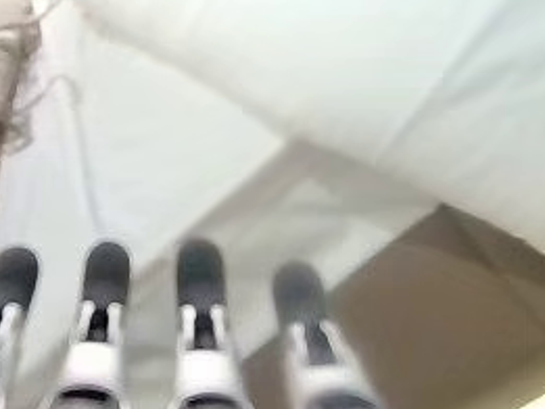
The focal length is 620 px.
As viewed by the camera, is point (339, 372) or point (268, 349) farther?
point (268, 349)

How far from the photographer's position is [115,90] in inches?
36.26

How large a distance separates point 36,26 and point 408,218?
45.95 inches

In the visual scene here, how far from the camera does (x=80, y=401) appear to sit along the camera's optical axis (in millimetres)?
133

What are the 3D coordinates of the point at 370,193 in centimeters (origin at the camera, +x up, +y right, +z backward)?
(1.2, 9.0, -63.6)

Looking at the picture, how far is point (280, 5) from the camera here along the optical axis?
23.78 inches

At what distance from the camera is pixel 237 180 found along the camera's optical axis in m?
0.64

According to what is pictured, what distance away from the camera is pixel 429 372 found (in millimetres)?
627

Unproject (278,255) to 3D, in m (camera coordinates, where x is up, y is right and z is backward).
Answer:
(-0.053, 0.005, -0.676)

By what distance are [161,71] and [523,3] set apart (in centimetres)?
48.1

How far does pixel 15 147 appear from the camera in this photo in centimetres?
111.0

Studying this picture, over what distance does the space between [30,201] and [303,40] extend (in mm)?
552

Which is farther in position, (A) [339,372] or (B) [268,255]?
(B) [268,255]

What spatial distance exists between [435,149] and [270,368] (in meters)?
0.33

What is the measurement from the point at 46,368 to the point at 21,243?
0.24 metres

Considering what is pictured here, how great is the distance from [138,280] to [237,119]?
206 millimetres

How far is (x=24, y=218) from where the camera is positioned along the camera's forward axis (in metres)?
0.92

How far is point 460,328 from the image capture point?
2.045ft

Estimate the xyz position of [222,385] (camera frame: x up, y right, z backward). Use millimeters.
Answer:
(-39, -11, -137)

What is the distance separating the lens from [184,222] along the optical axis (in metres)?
0.66
